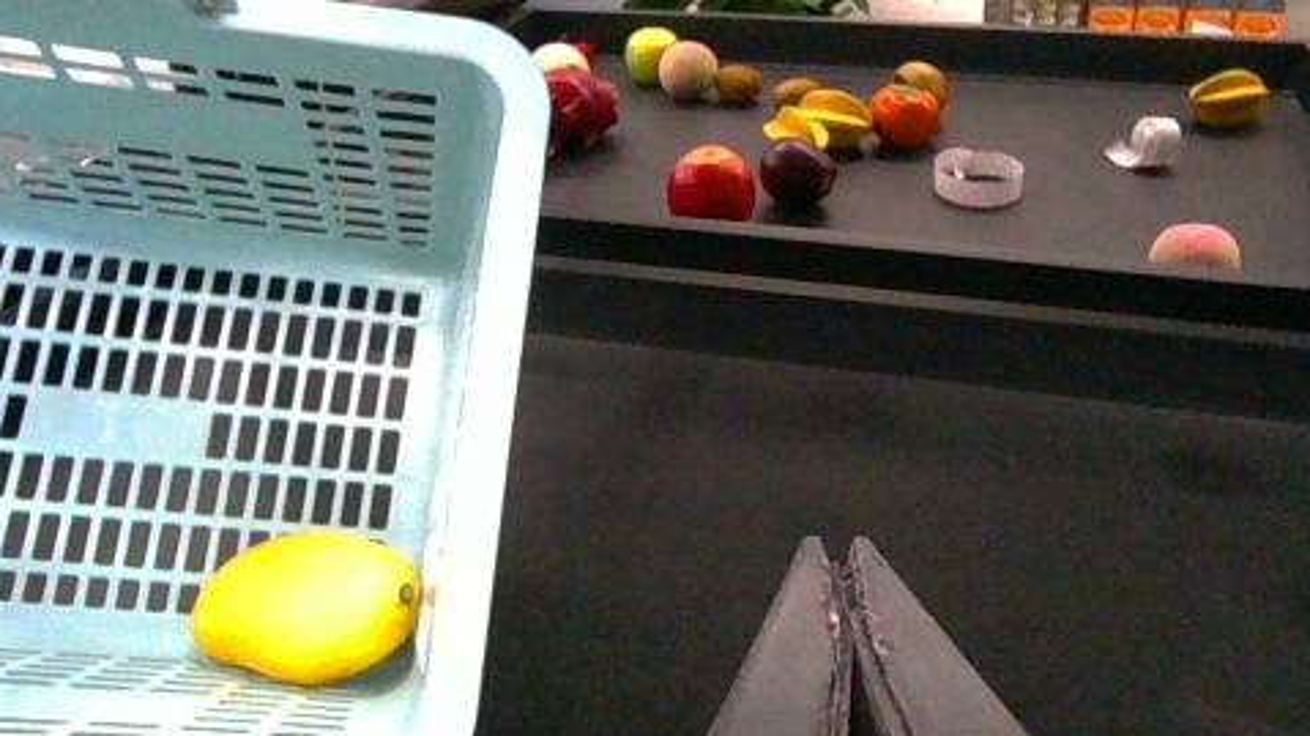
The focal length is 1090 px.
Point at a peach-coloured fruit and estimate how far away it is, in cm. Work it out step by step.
Location: (1196, 242)
Edges: (1150, 247), (1240, 247)
Apparent span = 1240 − 1150 = 90 px
Physical span ≈ 8.0 cm
Depth = focal length × physical span / apparent span = 1090 × 8.0 / 90 = 96.9 cm
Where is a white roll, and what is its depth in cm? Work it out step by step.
Location: (974, 176)
Edges: (932, 176), (1022, 185)
Apparent span = √((1022 − 932)² + (185 − 176)²) = 90 px
Physical span ≈ 9.9 cm
Depth = focal length × physical span / apparent span = 1090 × 9.9 / 90 = 119.9 cm
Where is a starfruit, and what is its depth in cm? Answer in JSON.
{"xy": [1229, 94], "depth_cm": 135.7}
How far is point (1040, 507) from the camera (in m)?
0.773
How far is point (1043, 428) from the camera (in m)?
0.849
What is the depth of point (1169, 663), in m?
0.652
